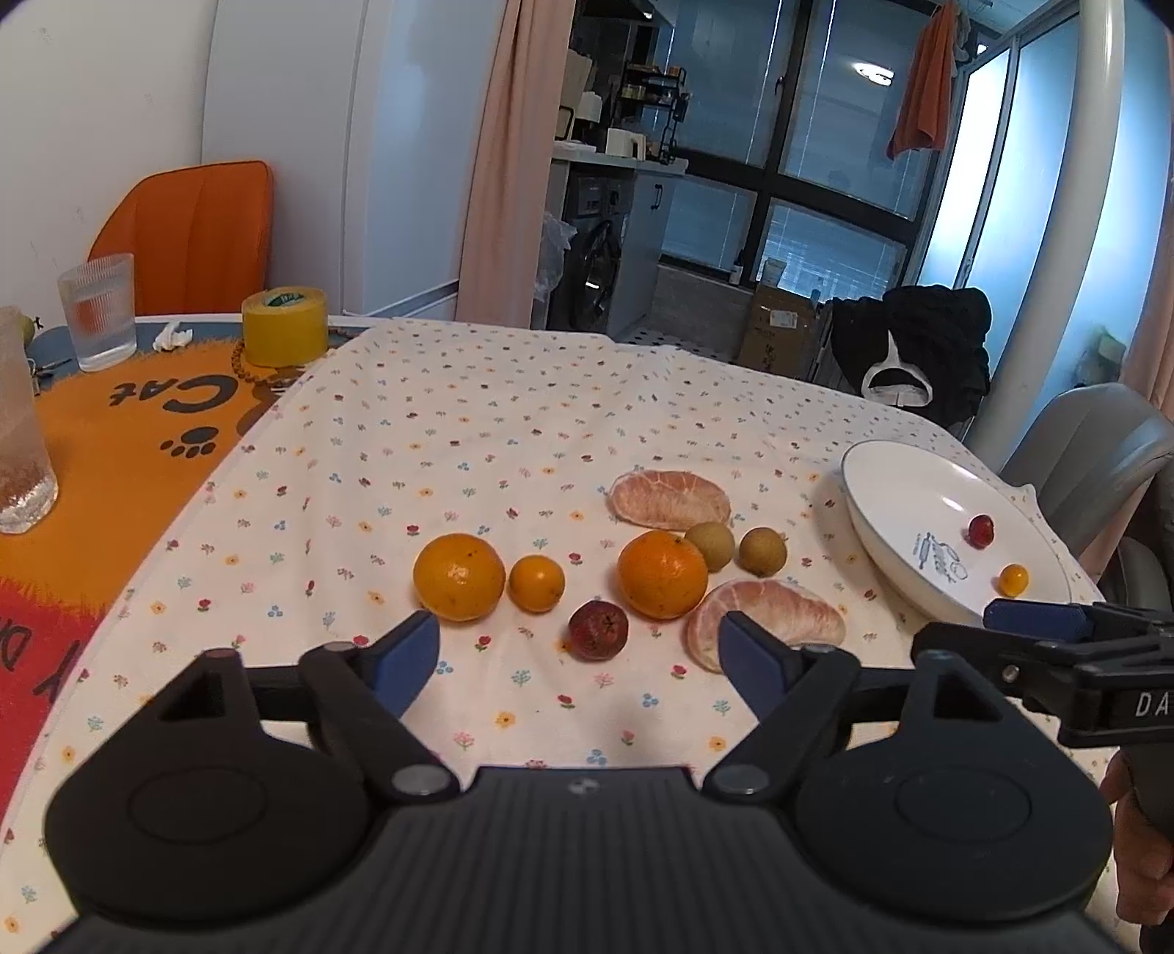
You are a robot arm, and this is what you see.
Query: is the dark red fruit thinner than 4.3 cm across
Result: yes
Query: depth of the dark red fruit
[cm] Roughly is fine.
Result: Looking through the camera, the dark red fruit is about 22 cm away.
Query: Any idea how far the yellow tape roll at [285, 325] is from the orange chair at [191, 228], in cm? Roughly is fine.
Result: Taking depth into account, the yellow tape roll and the orange chair are 73 cm apart.
